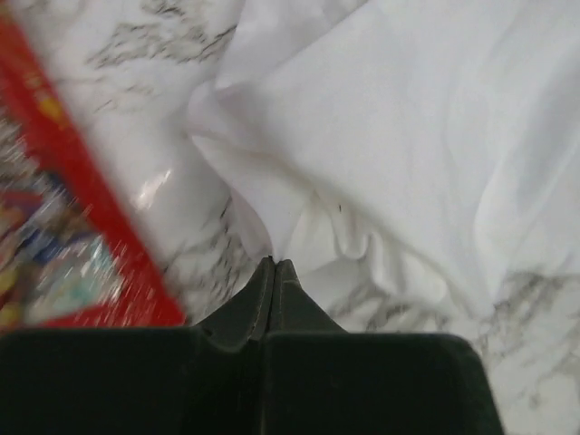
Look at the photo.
what is distance between the surface at (334, 406) and the surface at (365, 222)
Measure in cm.
=> Looks like 18.2 cm.
Camera-wise, the surface at (553, 273) or the surface at (414, 128), which is closer?
=> Should be the surface at (414, 128).
How far is the surface at (360, 169) beyond the surface at (334, 406) as seen from the camera? Measure in cm.
=> It's 16.7 cm farther away.
What's the distance to the surface at (365, 222) from the camera position? Measure in cm.
=> 20.6 cm from the camera.
what depth is the surface at (343, 213) at
Measure in cm.
=> Looks like 20.5 cm.
